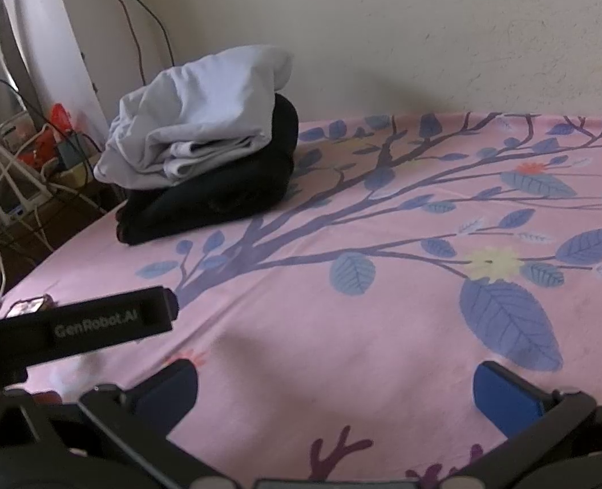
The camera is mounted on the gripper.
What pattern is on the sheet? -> It has branches with blue and purple leaves, plus a few flowers, on a pink background.
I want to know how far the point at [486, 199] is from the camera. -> Measured from the camera, the point at [486, 199] is 0.289 m away.
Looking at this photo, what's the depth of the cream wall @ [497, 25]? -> In camera coordinates, the cream wall @ [497, 25] has a depth of 0.369 m.
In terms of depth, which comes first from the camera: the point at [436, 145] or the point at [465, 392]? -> Of the point at [465, 392] and the point at [436, 145], the one nearer the lens is the point at [465, 392].
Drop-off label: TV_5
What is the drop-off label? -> The drop-off label is TV_5.
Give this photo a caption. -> Folded clothes rest on a patterned bed in front of a robot gripper.
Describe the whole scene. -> A black gripper with blue pads reaches over a pink sheet printed with branches and leaves. A pale folded fabric item sits on top of a black one towards the back left. Behind them is a plain wall, with a clutter of cables at the left edge.
